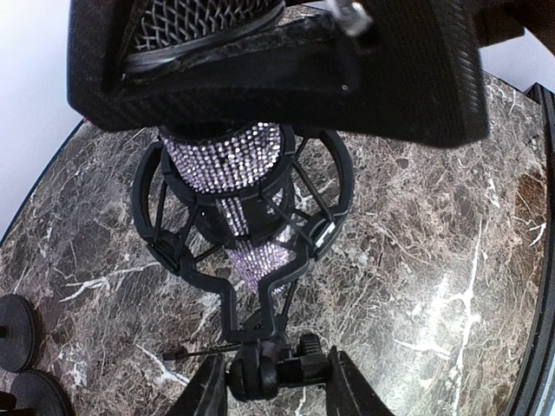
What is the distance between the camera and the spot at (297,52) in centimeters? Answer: 4.4 centimetres
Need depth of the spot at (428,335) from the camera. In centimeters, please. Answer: 25.9 centimetres
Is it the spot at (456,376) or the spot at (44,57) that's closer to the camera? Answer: the spot at (456,376)
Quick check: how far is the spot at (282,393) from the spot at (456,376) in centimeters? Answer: 18.6 centimetres
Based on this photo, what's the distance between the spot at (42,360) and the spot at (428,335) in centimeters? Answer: 45.3 centimetres
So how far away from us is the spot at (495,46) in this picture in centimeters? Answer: 39.7 centimetres
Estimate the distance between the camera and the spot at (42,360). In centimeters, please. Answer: 26.2 centimetres
